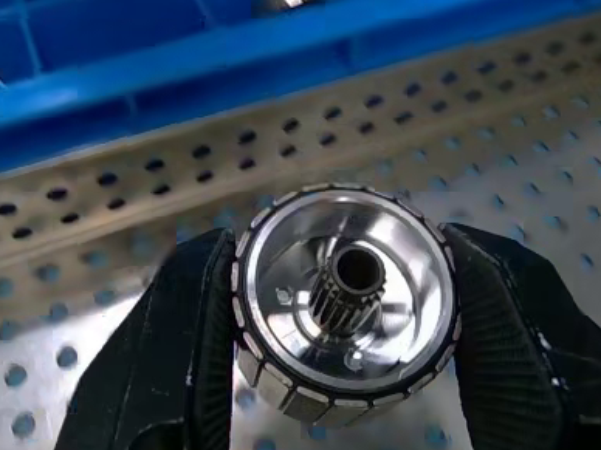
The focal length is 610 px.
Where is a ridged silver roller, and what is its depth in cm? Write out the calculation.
Pixel: (343, 277)
Edge pixels: (234, 312), (456, 297)
Apparent size = √((456 − 234)² + (312 − 297)²) = 223 px
True size ≈ 3.2 cm
Distance from the camera = focal length × true size ÷ apparent size = 610 × 3.2 ÷ 223 = 8.8 cm
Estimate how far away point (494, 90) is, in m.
0.215
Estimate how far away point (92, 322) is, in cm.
17.5
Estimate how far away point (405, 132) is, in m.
0.211
